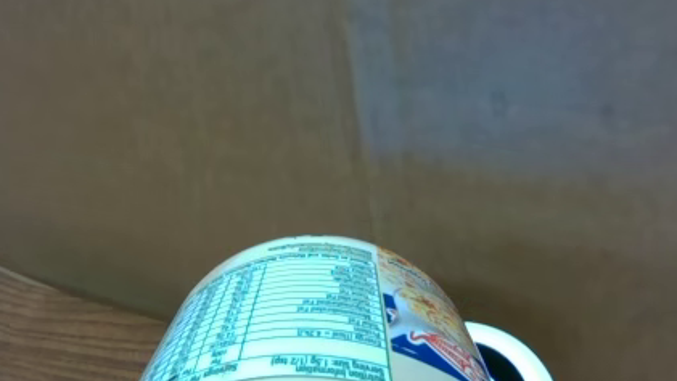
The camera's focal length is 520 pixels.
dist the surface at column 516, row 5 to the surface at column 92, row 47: 7.0 inches
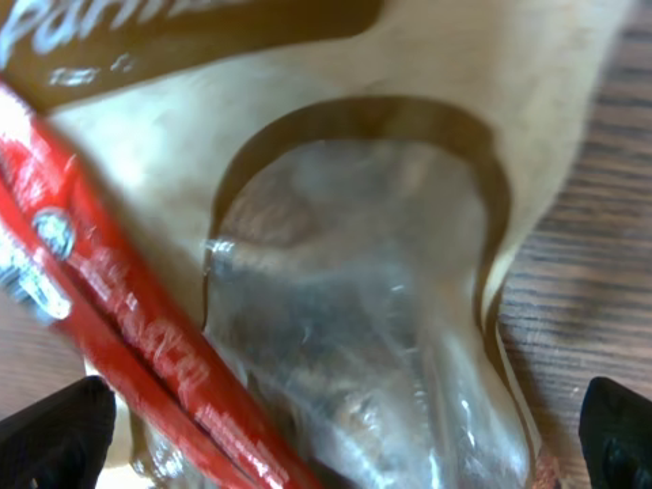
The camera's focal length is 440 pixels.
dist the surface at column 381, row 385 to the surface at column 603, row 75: 2.7 inches
